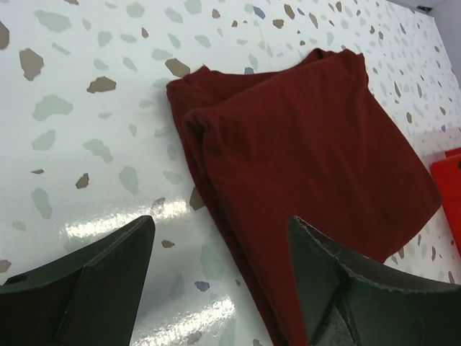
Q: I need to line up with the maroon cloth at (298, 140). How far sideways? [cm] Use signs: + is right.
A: 6.5
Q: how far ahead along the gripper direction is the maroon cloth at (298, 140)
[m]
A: 0.107
